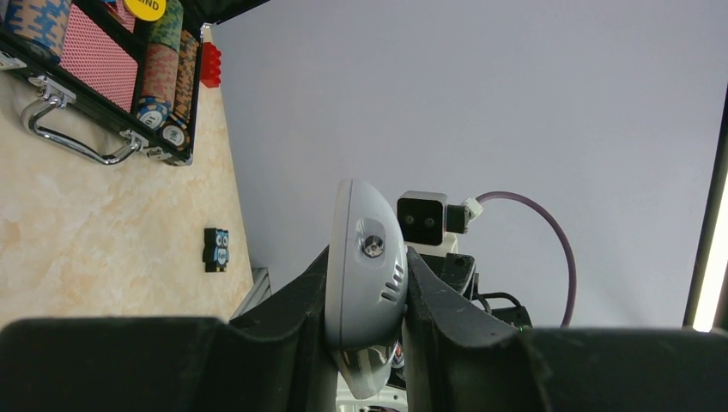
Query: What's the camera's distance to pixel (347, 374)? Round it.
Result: 4 inches.
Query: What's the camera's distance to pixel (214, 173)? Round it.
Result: 25 inches.
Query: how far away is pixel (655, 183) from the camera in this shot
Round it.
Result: 29 inches.
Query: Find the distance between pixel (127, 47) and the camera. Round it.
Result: 16 inches.
